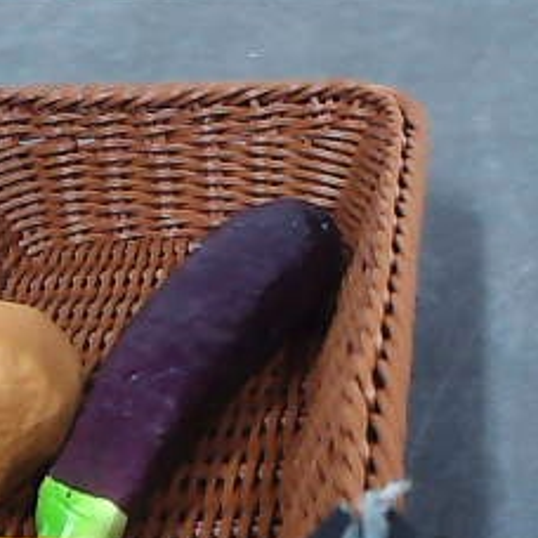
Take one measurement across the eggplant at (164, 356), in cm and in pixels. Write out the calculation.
Real span: about 3.7 cm
Opposite edges: (129, 324), (219, 408)
Span in the image = sqrt((219 - 129)^2 + (408 - 324)^2) = 123 px
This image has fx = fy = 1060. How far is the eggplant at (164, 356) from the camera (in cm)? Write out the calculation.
Depth = focal length * real span / span in the image = 1060 * 3.7 / 123 = 31.9 cm
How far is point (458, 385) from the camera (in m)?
0.350
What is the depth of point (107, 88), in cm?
40.8
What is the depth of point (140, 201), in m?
0.415
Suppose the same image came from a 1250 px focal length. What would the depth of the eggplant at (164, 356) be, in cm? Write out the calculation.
Depth = focal length * real span / span in the image = 1250 * 3.7 / 123 = 37.6 cm
